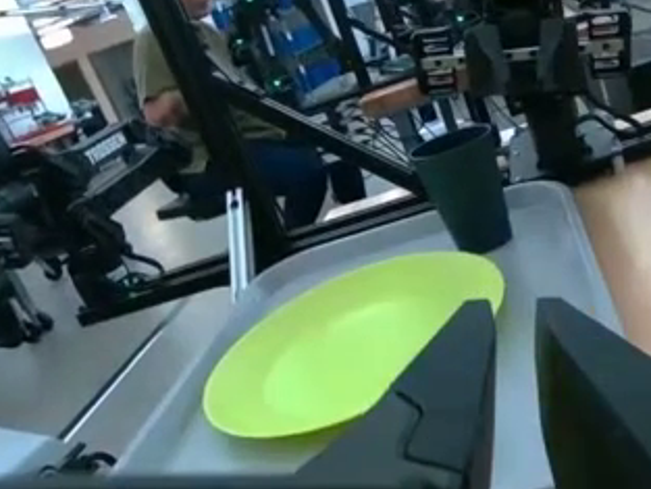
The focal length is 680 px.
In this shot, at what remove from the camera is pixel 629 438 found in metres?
0.064

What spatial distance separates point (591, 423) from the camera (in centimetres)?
7.6

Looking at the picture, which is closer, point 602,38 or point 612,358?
point 612,358

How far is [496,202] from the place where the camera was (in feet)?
2.012

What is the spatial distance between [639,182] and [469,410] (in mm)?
661

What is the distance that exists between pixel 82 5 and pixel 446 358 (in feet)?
16.254

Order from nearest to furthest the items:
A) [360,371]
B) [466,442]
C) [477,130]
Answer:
[466,442] → [360,371] → [477,130]

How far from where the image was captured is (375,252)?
29.72 inches

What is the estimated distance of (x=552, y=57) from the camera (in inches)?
20.36

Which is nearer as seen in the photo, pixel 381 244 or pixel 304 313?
pixel 304 313

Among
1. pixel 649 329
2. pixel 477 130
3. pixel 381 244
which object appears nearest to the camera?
pixel 649 329

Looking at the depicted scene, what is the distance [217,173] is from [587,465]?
0.746 meters

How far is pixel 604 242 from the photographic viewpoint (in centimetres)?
55.7

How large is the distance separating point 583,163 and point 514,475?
454 millimetres

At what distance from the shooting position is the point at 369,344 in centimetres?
54.8

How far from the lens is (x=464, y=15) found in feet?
1.962

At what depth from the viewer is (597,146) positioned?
72.5 cm

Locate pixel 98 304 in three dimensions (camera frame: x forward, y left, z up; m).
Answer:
(0.903, 0.271, -0.073)

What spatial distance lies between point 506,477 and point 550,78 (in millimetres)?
323

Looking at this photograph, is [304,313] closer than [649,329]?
No

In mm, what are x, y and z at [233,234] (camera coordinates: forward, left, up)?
(794, 98, 13)

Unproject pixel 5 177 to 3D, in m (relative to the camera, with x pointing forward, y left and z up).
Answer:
(0.824, 0.346, 0.075)

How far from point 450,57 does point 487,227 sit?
16.1cm
